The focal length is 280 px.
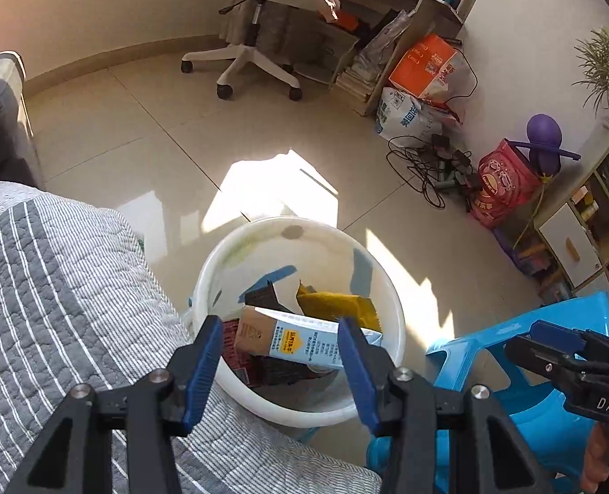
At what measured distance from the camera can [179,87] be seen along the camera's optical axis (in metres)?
0.89

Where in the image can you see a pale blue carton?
[304,344]

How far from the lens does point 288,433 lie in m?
0.30

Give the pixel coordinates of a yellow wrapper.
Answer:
(337, 305)

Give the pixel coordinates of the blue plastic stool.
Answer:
[493,344]

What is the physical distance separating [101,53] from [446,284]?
173.8 cm

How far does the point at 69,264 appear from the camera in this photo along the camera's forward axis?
0.612 ft

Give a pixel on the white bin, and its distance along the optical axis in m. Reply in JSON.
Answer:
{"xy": [394, 331], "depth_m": 0.239}

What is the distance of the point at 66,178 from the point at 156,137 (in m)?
0.30

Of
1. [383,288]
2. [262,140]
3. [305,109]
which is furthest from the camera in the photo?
[305,109]

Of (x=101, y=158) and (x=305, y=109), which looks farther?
(x=305, y=109)

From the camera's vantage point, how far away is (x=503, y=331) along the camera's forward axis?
1.396 feet

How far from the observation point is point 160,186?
0.60 m

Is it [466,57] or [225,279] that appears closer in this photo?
[225,279]

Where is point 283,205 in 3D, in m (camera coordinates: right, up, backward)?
(-0.053, 0.106, -0.697)

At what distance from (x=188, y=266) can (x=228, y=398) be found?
14.75 inches

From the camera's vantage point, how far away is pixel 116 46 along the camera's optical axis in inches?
33.12

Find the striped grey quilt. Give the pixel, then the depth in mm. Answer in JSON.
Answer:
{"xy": [45, 285], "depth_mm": 166}

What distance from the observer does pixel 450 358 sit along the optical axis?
48.7 centimetres

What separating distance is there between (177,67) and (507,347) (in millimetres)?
1589

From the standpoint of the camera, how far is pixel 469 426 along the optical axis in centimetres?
5.5

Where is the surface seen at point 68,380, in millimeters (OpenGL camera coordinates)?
(-186, -107, -139)
